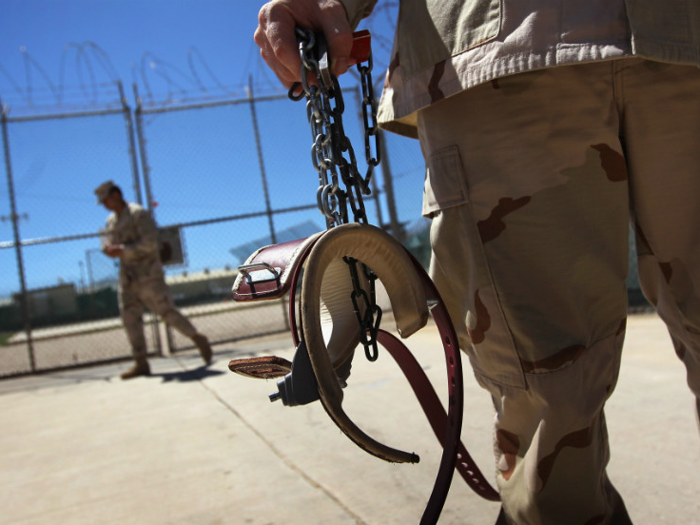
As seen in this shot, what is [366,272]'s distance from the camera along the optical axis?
103 centimetres

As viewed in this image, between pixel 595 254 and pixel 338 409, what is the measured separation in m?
0.53

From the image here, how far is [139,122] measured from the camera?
21.4 ft

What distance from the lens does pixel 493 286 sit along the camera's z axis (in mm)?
1041

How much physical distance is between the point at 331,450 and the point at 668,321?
128cm

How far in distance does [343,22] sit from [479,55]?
0.79ft

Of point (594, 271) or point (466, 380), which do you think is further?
point (466, 380)

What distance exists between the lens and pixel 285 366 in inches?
37.4

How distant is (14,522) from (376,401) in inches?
56.9

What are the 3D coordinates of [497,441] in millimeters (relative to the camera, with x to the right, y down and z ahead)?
(287, 347, 1159)

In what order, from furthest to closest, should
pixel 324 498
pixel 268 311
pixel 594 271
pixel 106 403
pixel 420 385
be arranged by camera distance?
pixel 268 311 > pixel 106 403 > pixel 324 498 > pixel 420 385 > pixel 594 271

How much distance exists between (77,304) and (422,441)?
11.3 meters

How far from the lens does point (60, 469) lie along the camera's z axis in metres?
2.34

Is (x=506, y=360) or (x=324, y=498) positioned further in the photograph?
(x=324, y=498)

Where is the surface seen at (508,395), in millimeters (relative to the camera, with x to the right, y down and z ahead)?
(288, 241, 1087)

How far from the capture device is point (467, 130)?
1.06 m

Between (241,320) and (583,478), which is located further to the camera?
(241,320)

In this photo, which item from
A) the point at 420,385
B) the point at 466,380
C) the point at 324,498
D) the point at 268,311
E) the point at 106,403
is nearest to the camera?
the point at 420,385

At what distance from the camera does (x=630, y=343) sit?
343 centimetres

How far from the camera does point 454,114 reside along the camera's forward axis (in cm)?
108

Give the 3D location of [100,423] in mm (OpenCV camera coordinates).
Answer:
(-1263, 817, 3111)

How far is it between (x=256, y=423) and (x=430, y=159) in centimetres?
179

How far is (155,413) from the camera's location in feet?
10.5
